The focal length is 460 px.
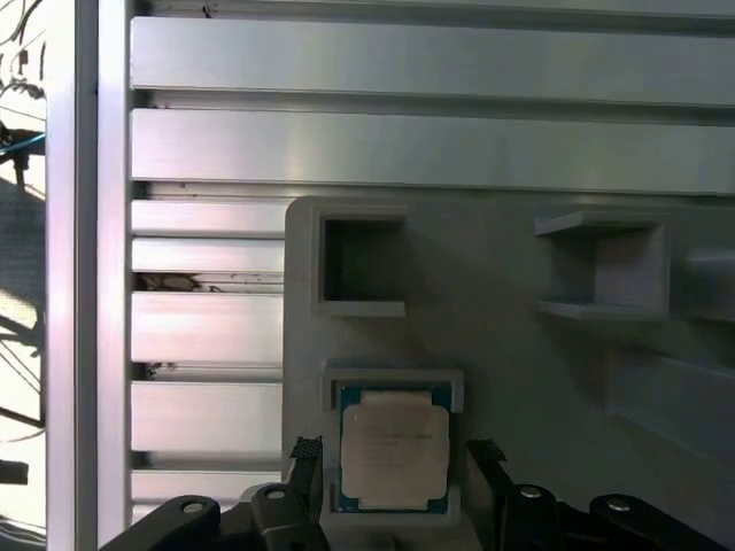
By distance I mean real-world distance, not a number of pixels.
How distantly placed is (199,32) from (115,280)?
114 millimetres

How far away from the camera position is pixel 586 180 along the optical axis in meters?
0.202

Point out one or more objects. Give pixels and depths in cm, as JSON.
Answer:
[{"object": "grey fixture", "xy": [494, 346], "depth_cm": 19.7}, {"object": "slatted metal desk", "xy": [402, 150], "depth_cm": 19.9}]

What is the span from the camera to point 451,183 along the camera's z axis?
20.0 cm

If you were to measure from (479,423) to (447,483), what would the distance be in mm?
29

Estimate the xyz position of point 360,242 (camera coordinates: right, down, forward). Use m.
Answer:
(-0.003, -0.016, 0.193)

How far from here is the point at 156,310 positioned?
199 mm

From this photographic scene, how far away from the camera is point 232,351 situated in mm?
200

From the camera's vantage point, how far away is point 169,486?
0.201 meters

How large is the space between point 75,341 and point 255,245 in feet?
0.294

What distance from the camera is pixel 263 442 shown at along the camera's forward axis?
201mm

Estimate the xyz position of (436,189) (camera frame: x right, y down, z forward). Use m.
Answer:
(0.031, -0.040, 0.201)

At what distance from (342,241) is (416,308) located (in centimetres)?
4.2

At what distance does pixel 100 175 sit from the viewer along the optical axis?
0.643 feet

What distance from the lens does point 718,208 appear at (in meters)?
0.198
